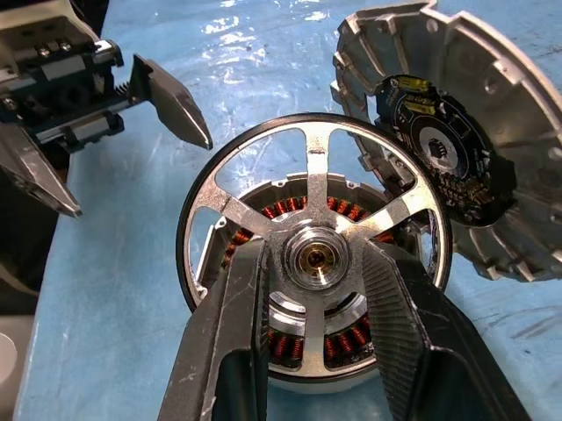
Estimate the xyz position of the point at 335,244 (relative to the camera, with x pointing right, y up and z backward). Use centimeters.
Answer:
(1.7, -1.0, -10.0)

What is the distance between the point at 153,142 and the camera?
264mm

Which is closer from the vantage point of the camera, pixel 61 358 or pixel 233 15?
pixel 61 358

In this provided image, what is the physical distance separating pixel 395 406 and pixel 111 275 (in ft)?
0.569

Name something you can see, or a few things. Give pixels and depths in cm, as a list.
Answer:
- spoked rotor (315, 180): 10.5 cm

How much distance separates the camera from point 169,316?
0.177 meters

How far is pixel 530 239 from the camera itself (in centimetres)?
9.5

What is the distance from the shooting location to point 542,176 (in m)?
0.085

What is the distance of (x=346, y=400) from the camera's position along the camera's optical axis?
143mm

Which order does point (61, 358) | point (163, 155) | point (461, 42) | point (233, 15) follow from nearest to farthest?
point (461, 42) → point (61, 358) → point (163, 155) → point (233, 15)

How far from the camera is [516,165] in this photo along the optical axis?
0.092m

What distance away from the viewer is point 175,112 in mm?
178

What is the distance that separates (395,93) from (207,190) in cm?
7.4

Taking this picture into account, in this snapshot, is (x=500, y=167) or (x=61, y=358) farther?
(x=61, y=358)

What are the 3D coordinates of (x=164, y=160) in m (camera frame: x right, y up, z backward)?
(-0.082, 0.037, -0.249)

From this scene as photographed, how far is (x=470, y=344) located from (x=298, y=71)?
10.80 inches

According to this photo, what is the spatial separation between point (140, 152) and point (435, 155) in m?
0.213

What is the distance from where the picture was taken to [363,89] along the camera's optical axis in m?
0.128
